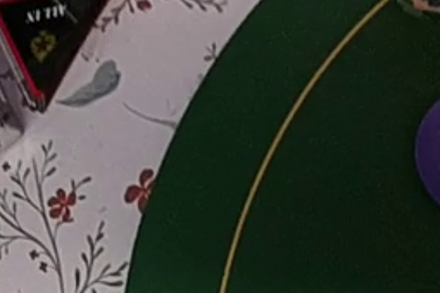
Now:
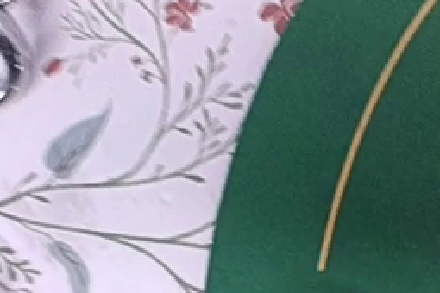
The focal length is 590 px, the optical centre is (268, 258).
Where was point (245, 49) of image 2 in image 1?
[117, 231]
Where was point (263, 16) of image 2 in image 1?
[127, 198]
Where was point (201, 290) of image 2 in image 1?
out of view
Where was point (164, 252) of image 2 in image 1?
out of view
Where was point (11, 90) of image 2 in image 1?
out of view
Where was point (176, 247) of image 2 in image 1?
out of view
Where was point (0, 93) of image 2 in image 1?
out of view
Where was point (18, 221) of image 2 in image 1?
out of view
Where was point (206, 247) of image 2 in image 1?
out of view
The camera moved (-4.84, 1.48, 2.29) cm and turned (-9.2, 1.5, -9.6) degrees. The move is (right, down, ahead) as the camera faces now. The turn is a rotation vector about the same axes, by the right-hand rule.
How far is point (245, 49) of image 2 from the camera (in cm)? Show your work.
Match in image 1: (117, 231)
Lens distortion: too large to triangulate
Estimated depth ≈ 18.3 cm
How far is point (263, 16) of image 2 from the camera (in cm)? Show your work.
Match in image 1: (127, 198)
Lens distortion: too large to triangulate
Estimated depth ≈ 18.1 cm
